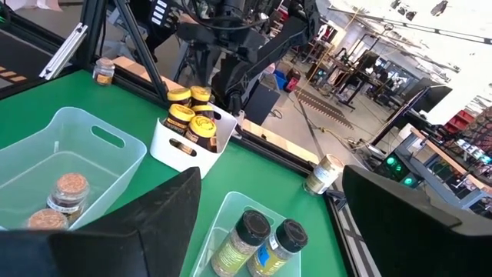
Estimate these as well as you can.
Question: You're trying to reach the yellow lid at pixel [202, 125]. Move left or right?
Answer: left

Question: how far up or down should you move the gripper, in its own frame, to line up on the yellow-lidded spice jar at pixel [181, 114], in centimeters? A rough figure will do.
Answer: down 7 centimeters

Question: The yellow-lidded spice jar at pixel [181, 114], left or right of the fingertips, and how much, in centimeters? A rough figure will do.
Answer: left 13 centimeters

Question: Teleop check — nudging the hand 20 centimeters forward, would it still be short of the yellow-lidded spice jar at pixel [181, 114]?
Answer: yep

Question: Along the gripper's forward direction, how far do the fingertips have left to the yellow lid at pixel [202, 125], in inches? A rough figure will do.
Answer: 14 inches

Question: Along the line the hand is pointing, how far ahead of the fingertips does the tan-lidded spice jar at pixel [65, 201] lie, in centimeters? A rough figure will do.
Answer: 15 centimeters

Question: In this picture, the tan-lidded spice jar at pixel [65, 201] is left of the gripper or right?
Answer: left

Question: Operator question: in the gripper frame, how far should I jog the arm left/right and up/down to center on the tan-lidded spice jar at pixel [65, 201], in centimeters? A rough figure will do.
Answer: left 22 centimeters; down 12 centimeters

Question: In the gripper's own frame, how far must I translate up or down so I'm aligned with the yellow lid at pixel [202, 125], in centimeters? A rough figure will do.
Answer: down 9 centimeters

